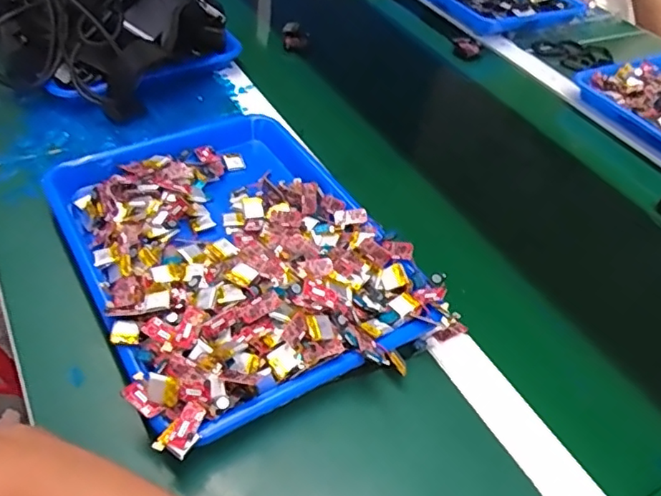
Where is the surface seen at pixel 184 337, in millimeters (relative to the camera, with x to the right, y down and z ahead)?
(-105, 65, 404)

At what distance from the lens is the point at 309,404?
42.1cm

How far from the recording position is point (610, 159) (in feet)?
2.628

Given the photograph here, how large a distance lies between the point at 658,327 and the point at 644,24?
0.595m

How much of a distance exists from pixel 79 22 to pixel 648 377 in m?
1.225

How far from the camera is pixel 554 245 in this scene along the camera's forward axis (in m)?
1.278

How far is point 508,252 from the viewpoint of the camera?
1353 millimetres

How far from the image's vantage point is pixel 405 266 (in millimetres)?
485

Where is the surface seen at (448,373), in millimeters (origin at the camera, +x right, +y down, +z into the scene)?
(96, 103, 460)

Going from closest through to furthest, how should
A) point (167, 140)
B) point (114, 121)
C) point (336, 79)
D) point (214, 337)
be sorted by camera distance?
point (214, 337) → point (167, 140) → point (114, 121) → point (336, 79)

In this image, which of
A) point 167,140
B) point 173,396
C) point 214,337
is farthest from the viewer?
point 167,140

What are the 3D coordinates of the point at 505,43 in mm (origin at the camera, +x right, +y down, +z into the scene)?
(262, -304, 870)

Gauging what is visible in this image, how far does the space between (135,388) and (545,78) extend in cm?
70.4

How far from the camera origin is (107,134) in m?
0.654

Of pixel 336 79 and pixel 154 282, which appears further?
pixel 336 79

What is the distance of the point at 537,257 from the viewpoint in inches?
51.52

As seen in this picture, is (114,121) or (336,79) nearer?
(114,121)

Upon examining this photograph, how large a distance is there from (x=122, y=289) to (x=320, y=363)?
16.7 cm

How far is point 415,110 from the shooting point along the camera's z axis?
191.3 centimetres

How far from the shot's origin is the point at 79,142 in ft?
2.044

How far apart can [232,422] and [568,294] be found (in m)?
1.095

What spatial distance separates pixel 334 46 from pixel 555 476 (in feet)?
4.958
